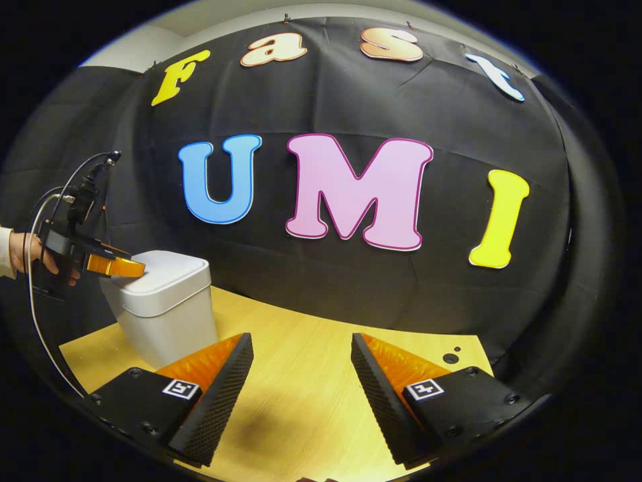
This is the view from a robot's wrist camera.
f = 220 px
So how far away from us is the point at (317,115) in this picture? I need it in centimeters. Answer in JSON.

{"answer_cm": 45.9}

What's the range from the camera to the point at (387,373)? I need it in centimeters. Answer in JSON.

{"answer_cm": 8.7}

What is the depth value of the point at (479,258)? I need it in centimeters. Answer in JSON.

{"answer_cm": 44.4}

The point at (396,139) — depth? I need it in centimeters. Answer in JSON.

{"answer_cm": 42.4}

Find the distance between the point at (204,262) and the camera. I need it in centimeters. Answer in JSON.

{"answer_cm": 40.4}

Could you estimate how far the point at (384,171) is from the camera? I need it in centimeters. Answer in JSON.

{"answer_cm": 45.8}

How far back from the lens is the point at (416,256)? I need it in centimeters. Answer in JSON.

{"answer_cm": 50.1}

